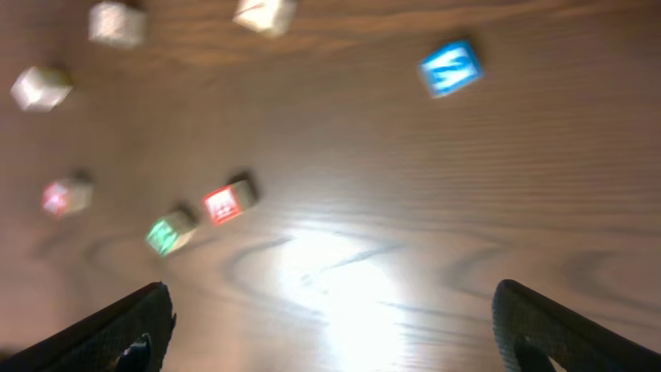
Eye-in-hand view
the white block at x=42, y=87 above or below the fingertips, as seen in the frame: above
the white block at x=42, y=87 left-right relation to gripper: left
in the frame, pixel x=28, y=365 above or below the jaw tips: below
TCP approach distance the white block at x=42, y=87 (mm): 306
